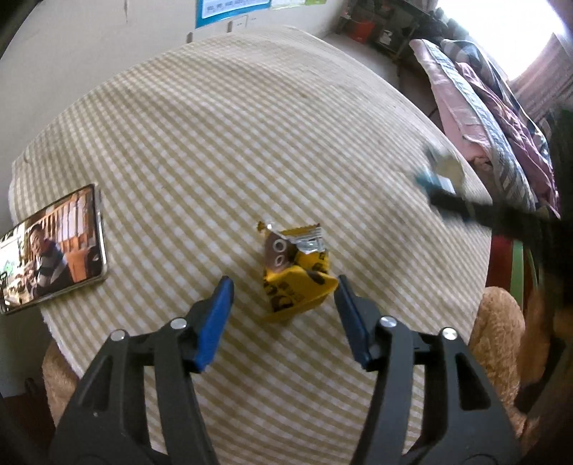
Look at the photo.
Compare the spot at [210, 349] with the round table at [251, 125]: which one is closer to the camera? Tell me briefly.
Going with the spot at [210, 349].

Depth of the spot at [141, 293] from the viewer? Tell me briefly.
Somewhere near 4.5 in.

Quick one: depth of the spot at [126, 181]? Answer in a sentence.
It's 5.3 in away.

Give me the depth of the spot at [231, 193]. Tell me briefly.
6.0 in from the camera.

